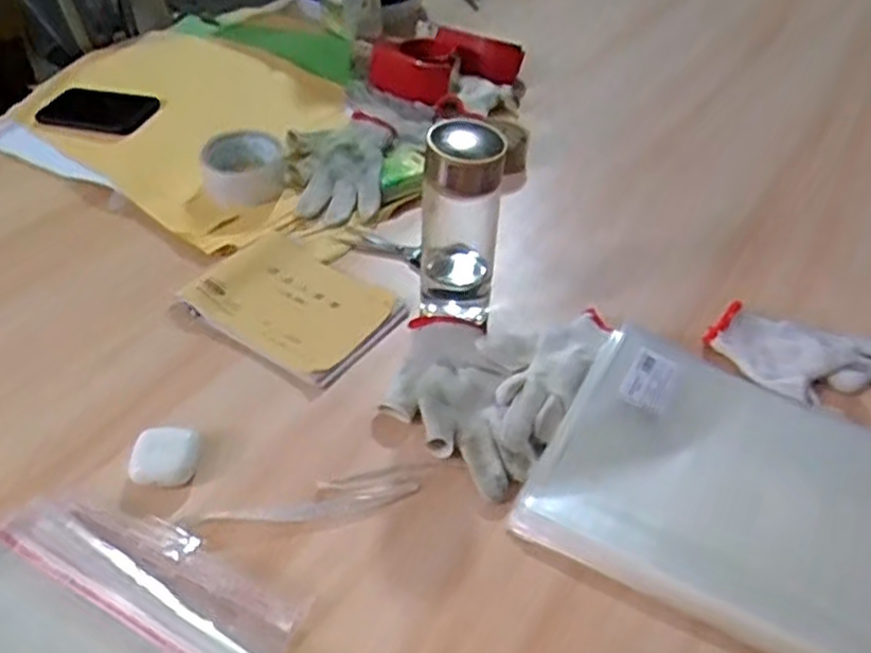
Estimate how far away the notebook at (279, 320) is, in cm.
73.8
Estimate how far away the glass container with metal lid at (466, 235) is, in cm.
68.0
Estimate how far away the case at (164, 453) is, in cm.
59.7
